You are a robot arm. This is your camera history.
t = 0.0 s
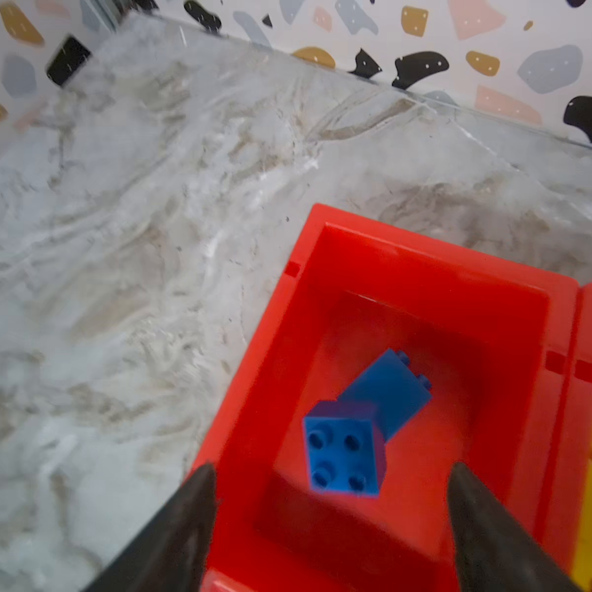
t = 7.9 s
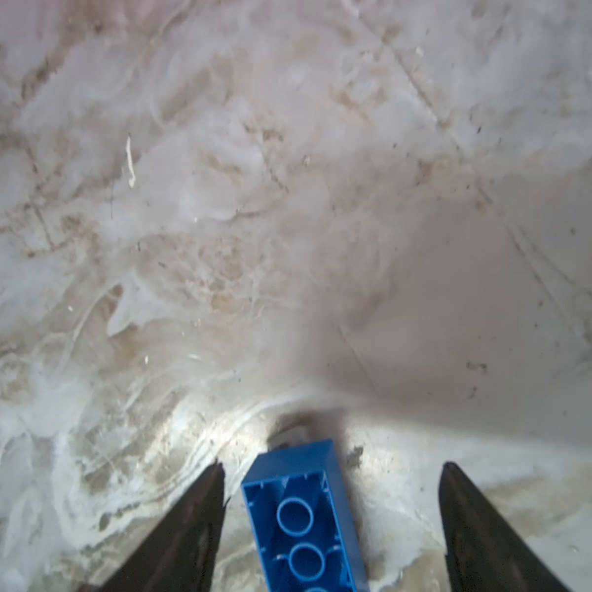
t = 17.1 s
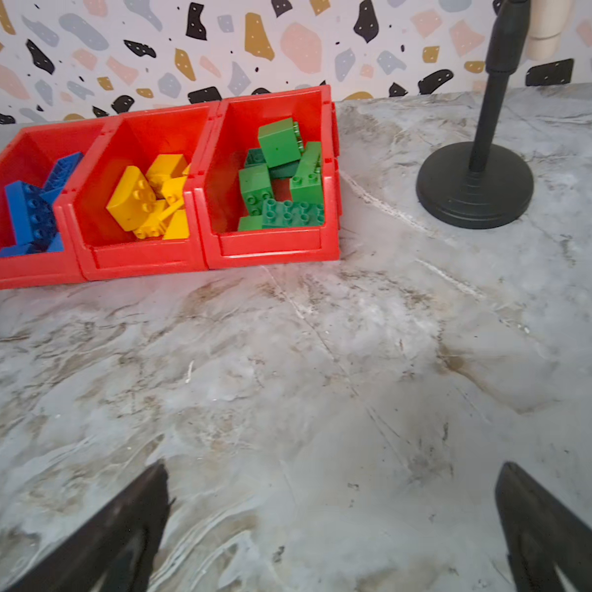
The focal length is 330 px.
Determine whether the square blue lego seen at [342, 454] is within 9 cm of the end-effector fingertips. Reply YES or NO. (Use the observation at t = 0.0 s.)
YES
